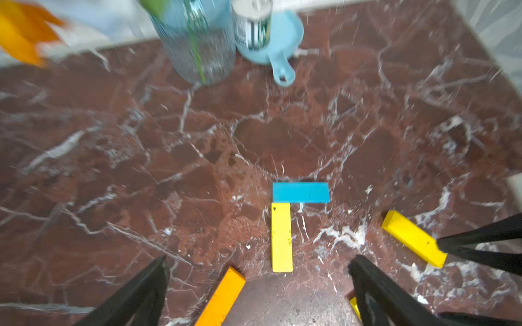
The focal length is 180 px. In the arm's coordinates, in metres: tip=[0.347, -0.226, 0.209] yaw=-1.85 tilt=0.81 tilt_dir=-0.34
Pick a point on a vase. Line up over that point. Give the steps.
Vase: pixel (198, 42)
Where the gripper would land: (252, 243)
Gap right in the picture ≈ -0.089 m
Gap up in the picture ≈ 0.276 m
Picture right, in the arm's axes = (cos(yaw), sin(yaw)) = (cos(-1.85), sin(-1.85)) = (-0.276, -0.961)
Picture up, in the arm's axes = (-sin(yaw), cos(yaw)) = (0.961, -0.276)
Move = gap right × picture right + gap up × picture up = -0.089 × (-0.276, -0.961) + 0.276 × (0.961, -0.276) = (0.290, 0.009) m
Goal = tip + move = (0.347, -0.226) + (0.290, 0.009) = (0.637, -0.217) m
Distance to move = √(0.290² + 0.009²) = 0.290 m
Lined up already (within 0.02 m)? 0.290 ≥ 0.02, so no
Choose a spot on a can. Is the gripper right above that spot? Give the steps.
Can: pixel (251, 25)
Where the gripper would land: (252, 243)
Gap right in the picture ≈ -0.006 m
Gap up in the picture ≈ 0.341 m
Picture right, in the arm's axes = (cos(yaw), sin(yaw)) = (cos(-1.85), sin(-1.85)) = (-0.276, -0.961)
Picture up, in the arm's axes = (-sin(yaw), cos(yaw)) = (0.961, -0.276)
Move = gap right × picture right + gap up × picture up = -0.006 × (-0.276, -0.961) + 0.341 × (0.961, -0.276) = (0.329, -0.088) m
Goal = tip + move = (0.347, -0.226) + (0.329, -0.088) = (0.676, -0.314) m
Distance to move = √(0.329² + (-0.088)²) = 0.341 m
Lined up (within 0.02 m)? 0.341 ≥ 0.02, so no
